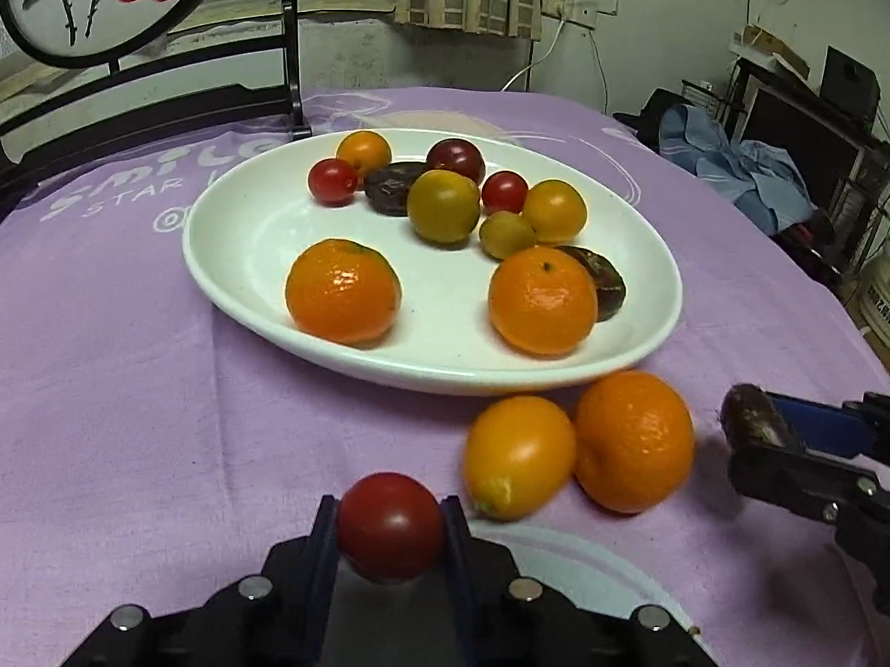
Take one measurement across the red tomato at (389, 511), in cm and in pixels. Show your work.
Actual size ≈ 3.0 cm
Opposite edges: (387, 471), (393, 581)
Size in the image = √((393 - 387)² + (581 - 471)²) = 110 px
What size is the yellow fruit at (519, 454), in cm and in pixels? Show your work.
Actual size ≈ 3.7 cm
Opposite edges: (519, 396), (519, 520)
Size in the image = 520 - 396 = 124 px
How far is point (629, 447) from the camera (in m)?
0.108
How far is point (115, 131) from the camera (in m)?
0.298
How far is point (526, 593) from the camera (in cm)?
7.6
